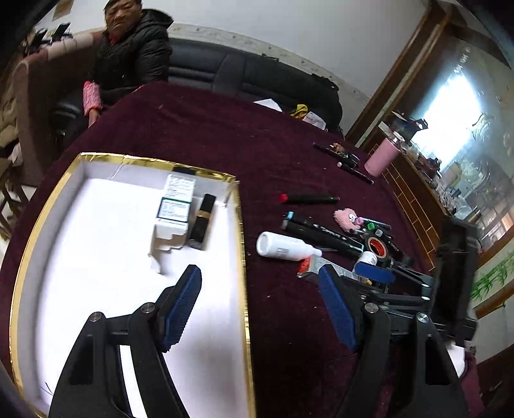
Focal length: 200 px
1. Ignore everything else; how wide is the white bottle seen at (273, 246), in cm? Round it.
Best guess: 3 centimetres.
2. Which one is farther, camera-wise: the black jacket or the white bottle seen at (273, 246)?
The black jacket is more distant.
